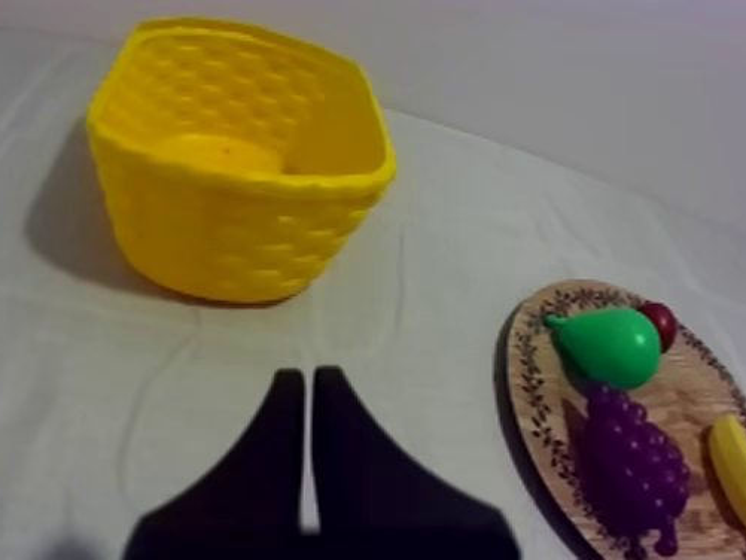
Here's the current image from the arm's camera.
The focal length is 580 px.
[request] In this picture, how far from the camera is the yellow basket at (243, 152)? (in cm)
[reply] 50.6 centimeters
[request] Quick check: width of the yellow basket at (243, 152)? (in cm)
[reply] 17.5 centimeters
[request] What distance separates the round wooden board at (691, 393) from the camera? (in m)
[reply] 0.442 meters
